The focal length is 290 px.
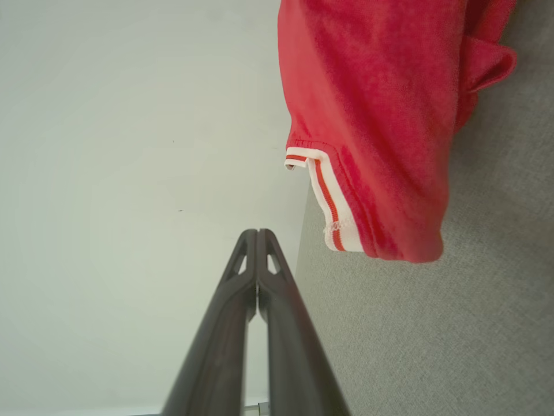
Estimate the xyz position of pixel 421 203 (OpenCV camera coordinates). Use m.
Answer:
(0.052, -0.002, 0.103)

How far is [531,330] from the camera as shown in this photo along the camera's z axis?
0.117 meters

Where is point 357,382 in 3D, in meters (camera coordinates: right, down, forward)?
(0.076, 0.165, 0.269)

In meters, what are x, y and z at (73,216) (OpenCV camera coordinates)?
(-0.395, 0.016, 0.530)

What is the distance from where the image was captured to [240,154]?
1.810ft

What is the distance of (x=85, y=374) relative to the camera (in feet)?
2.324

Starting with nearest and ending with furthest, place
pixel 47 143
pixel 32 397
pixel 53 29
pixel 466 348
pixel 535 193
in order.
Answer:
pixel 535 193 < pixel 466 348 < pixel 53 29 < pixel 47 143 < pixel 32 397

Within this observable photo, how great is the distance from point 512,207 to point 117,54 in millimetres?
530

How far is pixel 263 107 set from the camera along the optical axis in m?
0.521

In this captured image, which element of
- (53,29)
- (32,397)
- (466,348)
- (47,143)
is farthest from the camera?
(32,397)

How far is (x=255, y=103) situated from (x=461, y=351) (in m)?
0.472

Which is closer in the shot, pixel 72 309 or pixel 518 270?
pixel 518 270

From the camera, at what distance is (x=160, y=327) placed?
0.672m

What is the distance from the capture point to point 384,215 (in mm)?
112

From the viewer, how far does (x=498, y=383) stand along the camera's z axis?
0.429 ft

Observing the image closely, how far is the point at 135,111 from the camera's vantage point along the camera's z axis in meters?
0.476

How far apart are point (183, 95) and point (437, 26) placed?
0.467m

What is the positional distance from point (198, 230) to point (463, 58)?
559mm

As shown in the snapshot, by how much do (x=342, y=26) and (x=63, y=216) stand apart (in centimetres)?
61.4

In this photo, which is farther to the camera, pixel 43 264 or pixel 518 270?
pixel 43 264

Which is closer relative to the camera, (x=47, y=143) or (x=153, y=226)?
(x=47, y=143)

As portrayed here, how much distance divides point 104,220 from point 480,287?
602 millimetres

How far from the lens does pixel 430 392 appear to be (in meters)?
0.174
